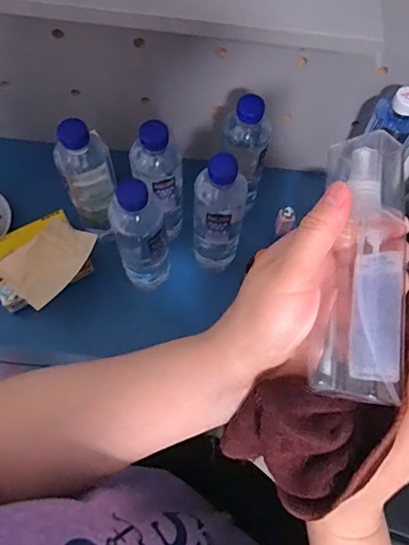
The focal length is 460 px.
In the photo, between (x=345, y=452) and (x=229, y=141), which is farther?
(x=229, y=141)

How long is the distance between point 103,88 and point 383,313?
0.547m

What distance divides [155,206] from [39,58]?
0.882ft

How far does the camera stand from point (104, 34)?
1.861 ft

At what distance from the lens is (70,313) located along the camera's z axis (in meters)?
0.719

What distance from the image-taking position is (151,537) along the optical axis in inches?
11.14

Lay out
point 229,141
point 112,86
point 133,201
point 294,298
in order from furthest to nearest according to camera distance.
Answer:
point 112,86, point 229,141, point 133,201, point 294,298

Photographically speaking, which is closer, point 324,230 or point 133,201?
point 324,230

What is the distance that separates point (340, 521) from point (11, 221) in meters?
0.592

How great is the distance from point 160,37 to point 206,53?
0.063 metres

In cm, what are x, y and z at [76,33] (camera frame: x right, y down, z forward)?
(-16.5, -30.9, 57.4)

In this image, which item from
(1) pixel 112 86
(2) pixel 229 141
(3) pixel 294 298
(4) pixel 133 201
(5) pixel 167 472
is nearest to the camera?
(3) pixel 294 298

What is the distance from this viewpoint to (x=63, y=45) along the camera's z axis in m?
0.595

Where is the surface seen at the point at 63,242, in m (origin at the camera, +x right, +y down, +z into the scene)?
(-0.192, -0.042, 0.631)

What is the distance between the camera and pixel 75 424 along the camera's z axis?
31.2 cm

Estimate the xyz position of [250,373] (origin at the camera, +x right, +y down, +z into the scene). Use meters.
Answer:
(0.025, 0.055, 0.256)

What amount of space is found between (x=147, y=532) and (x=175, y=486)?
0.120 metres

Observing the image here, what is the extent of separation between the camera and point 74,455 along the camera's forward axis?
12.42 inches

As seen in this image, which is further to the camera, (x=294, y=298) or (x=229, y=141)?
(x=229, y=141)

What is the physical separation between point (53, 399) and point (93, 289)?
392 mm

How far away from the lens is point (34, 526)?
244 mm

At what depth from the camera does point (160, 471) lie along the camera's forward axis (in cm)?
41.2

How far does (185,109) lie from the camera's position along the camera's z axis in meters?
0.657
